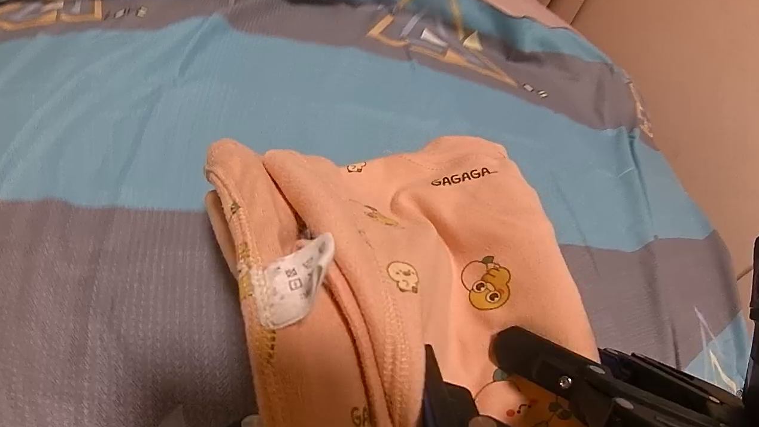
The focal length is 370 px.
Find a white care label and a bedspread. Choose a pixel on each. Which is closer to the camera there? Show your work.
White care label: pixel (291, 284), depth ≈ 9.3 cm
Bedspread: pixel (74, 122), depth ≈ 18.8 cm
Comparison: 9.3 < 18.8
Closer: white care label
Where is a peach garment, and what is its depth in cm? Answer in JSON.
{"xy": [432, 255], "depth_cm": 14.8}
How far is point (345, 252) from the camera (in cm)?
10.3
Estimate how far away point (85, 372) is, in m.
0.126
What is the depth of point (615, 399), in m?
0.091
